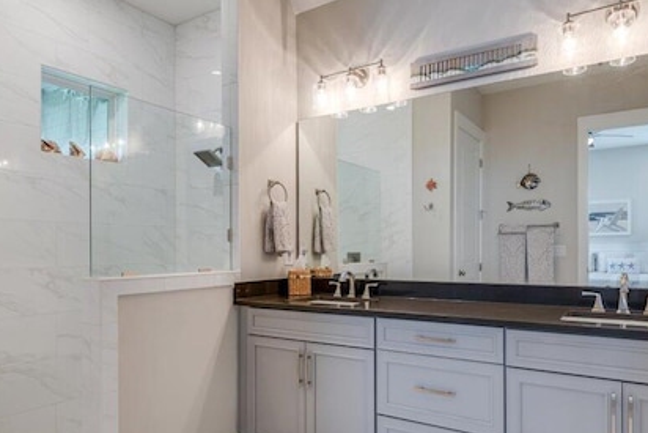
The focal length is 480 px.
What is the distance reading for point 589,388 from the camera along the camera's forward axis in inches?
66.5

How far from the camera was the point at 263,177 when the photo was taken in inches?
122

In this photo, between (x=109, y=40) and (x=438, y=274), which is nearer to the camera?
(x=438, y=274)

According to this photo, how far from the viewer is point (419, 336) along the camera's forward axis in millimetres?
2146

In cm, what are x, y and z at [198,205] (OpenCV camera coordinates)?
(-71, -6, 285)

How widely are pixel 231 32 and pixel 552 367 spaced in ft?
8.31

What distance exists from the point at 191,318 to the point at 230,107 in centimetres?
126

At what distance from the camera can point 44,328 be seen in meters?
3.14

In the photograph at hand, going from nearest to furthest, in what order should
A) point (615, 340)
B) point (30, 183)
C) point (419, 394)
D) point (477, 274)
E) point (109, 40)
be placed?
point (615, 340) → point (419, 394) → point (477, 274) → point (30, 183) → point (109, 40)

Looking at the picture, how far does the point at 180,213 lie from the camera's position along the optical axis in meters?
2.76

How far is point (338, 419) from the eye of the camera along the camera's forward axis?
7.82 feet

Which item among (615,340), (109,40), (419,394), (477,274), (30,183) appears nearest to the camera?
(615,340)

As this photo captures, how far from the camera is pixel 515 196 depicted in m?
2.47

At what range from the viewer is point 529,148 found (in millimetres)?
2455

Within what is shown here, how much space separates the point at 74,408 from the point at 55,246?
3.48 feet

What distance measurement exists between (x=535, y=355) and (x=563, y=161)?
1052 mm

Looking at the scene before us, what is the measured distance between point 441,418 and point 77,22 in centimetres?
341

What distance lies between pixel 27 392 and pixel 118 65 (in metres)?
2.29

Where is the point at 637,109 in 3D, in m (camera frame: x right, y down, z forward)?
(1.50, -0.51, 2.18)

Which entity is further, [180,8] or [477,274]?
[180,8]

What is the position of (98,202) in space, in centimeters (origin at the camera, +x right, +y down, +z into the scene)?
(-107, -6, 242)

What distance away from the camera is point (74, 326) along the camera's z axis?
327 cm

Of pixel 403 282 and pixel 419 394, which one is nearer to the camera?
pixel 419 394
